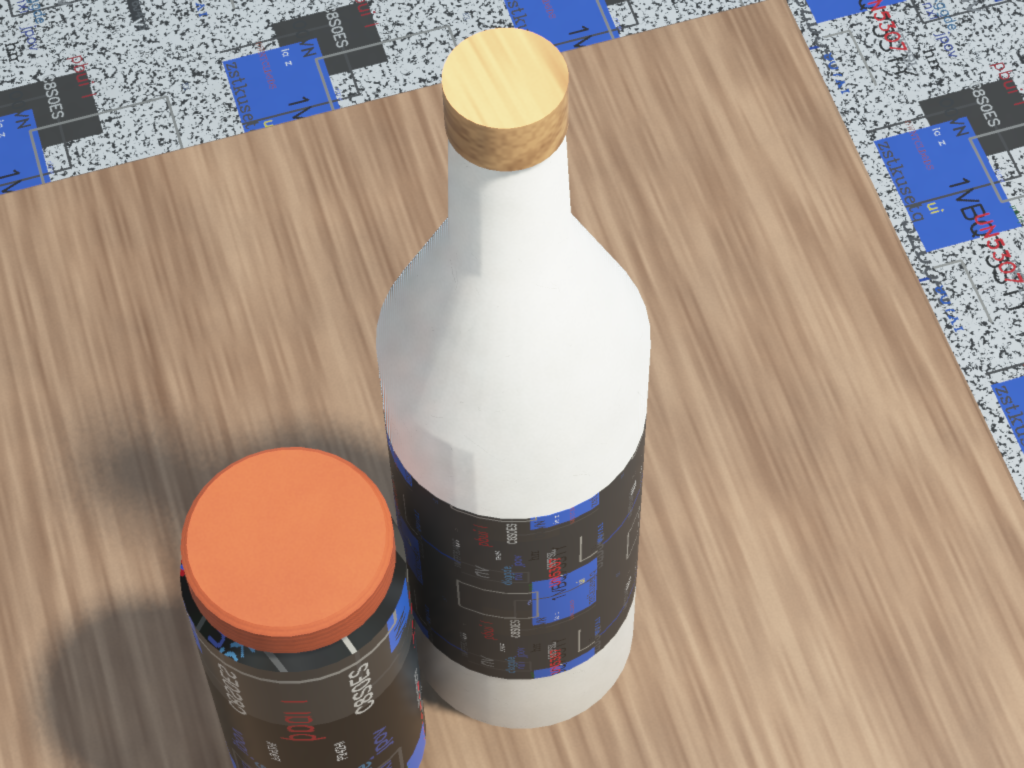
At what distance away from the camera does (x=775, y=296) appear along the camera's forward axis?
2.955 ft

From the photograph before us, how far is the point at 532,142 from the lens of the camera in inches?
22.63

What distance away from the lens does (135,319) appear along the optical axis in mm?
900

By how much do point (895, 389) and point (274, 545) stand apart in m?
0.29

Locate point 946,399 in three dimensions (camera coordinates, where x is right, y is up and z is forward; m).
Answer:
(0.156, -0.006, 0.877)

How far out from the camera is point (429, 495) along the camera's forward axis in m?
0.69

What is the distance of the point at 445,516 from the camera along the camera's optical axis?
69.6 cm

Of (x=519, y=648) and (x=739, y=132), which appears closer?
(x=519, y=648)

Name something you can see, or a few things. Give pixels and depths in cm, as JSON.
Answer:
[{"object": "jar", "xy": [303, 614], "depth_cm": 67.3}]

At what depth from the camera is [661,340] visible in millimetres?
892

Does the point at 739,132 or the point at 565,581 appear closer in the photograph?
the point at 565,581

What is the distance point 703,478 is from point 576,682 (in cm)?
10.5

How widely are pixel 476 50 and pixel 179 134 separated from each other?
4.361 ft

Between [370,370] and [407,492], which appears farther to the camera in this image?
[370,370]

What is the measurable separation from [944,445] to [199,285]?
27.9cm

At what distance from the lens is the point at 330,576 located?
679 millimetres

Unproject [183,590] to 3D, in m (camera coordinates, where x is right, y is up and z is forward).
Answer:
(-0.094, -0.059, 0.699)

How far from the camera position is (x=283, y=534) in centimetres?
68.6
